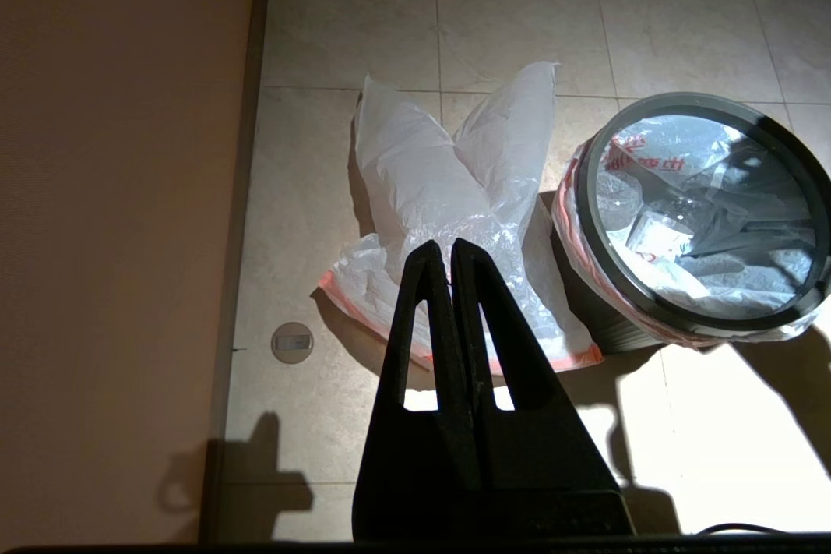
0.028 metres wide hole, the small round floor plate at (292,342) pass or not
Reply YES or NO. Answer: NO
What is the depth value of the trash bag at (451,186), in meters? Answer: approximately 0.619 metres
